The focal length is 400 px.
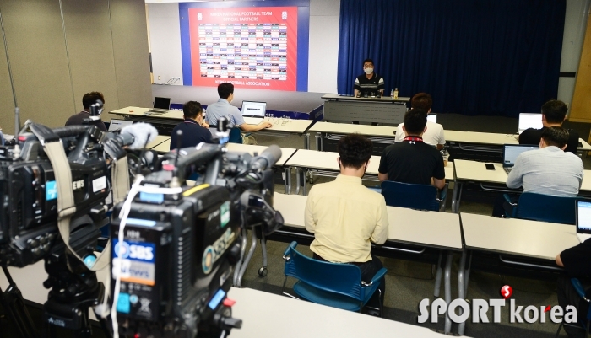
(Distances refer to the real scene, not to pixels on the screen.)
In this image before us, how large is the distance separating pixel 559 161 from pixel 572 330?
1.29m

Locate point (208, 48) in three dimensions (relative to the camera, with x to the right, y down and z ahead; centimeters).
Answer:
(-207, -286, 958)

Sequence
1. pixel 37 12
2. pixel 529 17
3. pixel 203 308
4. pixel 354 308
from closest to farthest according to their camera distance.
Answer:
pixel 203 308 → pixel 354 308 → pixel 37 12 → pixel 529 17

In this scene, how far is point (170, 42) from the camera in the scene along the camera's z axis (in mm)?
9953

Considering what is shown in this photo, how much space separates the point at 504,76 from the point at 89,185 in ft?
26.8

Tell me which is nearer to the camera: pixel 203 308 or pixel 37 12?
pixel 203 308

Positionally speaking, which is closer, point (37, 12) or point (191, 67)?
point (37, 12)

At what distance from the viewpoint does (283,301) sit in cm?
168

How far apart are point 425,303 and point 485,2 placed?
6.83 metres

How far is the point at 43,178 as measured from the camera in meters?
1.21

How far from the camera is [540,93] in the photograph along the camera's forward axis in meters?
7.66

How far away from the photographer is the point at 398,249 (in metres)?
2.41

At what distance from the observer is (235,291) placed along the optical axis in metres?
1.74

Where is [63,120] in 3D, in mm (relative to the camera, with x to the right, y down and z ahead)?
(-3945, -833, 6871)

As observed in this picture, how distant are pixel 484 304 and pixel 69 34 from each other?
724cm

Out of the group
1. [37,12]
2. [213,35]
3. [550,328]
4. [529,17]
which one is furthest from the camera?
[213,35]

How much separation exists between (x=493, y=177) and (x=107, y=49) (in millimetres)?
6906

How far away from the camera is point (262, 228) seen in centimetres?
123

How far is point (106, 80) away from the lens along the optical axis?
295 inches

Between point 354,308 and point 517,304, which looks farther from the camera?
point 517,304

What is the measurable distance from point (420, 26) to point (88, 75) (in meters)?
6.34

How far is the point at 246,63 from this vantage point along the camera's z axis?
369 inches

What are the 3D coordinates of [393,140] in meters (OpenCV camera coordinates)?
(1.22, -0.36, 5.03)
